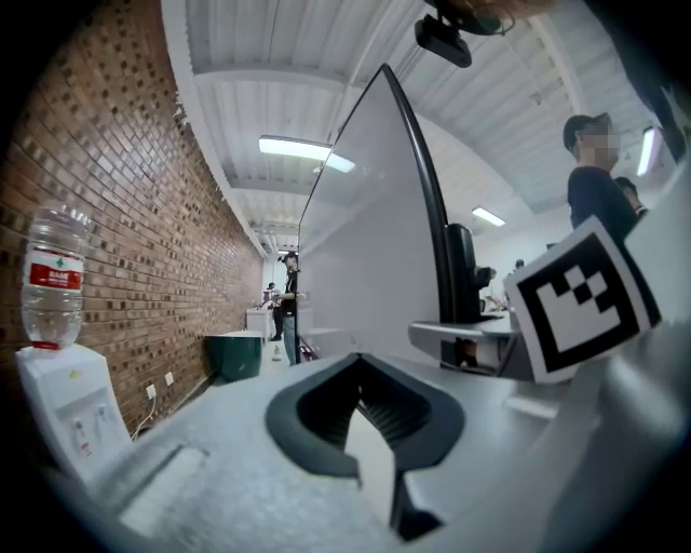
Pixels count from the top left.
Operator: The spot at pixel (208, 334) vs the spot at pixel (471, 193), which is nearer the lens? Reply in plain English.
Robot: It's the spot at pixel (208, 334).
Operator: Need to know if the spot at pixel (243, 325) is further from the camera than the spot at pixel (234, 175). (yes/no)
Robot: Yes
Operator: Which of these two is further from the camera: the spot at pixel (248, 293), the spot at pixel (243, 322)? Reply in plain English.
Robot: the spot at pixel (248, 293)
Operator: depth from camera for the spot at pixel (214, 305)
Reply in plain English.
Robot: About 1.48m from the camera.
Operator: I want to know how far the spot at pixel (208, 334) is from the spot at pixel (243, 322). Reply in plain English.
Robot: About 1.14m.
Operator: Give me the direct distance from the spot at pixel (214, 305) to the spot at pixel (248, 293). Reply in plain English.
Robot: 1.37m or so.
